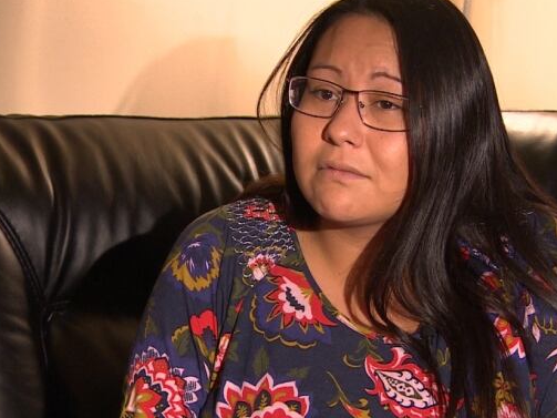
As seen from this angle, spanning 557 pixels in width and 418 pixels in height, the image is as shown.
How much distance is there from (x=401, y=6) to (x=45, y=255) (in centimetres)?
60

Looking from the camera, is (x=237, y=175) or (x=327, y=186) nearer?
(x=327, y=186)

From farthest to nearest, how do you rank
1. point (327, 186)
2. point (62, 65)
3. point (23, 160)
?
point (62, 65) → point (23, 160) → point (327, 186)

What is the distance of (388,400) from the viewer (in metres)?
1.11

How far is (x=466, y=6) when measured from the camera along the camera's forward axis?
2148 mm

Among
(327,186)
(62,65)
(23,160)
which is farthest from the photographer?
(62,65)

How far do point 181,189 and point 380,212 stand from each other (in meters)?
0.42

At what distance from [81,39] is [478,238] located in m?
0.93

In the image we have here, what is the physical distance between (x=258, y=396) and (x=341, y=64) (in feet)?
1.35

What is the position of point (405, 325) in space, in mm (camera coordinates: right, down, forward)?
(157, 144, 1174)

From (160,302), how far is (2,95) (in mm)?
748

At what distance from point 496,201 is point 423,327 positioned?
0.65ft

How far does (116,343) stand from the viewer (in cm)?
137

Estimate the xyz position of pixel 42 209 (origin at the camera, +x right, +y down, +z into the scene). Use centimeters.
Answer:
(-33, 0, 134)

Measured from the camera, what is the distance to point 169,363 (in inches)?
45.7

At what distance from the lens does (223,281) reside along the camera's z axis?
1.20 metres

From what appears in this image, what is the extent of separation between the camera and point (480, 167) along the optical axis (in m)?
1.20

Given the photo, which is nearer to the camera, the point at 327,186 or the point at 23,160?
the point at 327,186

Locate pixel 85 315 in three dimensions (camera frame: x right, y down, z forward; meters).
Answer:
(-0.28, 0.15, 1.36)

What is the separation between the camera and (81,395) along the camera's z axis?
1.31 metres

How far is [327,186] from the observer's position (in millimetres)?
1125

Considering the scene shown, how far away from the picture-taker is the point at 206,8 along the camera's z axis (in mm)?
1945
